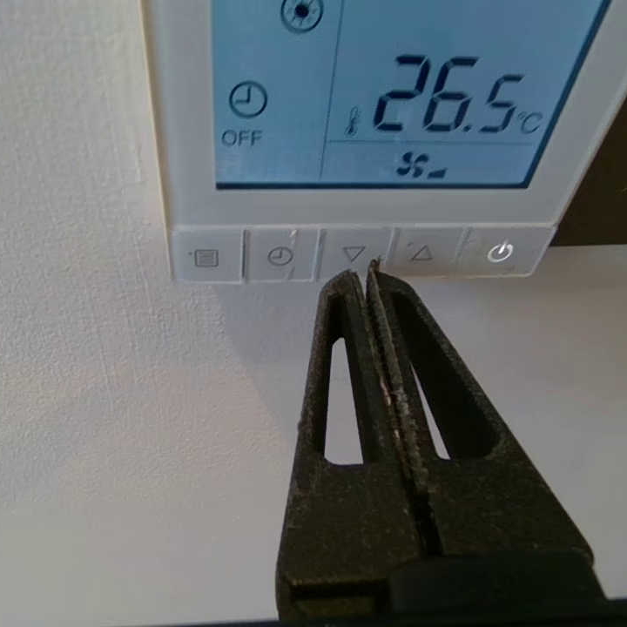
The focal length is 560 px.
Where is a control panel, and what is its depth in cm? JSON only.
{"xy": [373, 205], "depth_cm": 10.8}
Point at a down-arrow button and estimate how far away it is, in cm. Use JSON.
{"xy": [353, 254], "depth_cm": 11.6}
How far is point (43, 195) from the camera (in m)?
0.12
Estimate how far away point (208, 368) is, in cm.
17.3
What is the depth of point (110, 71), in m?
0.11
